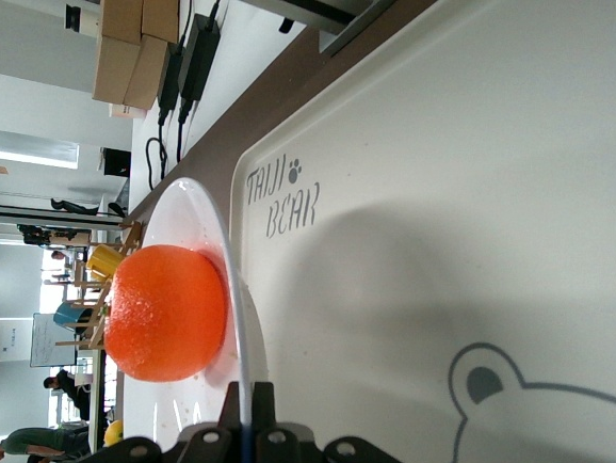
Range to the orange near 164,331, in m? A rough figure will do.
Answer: Depth: 0.19 m.
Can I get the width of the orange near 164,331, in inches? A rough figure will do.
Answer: Somewhere near 2 in.
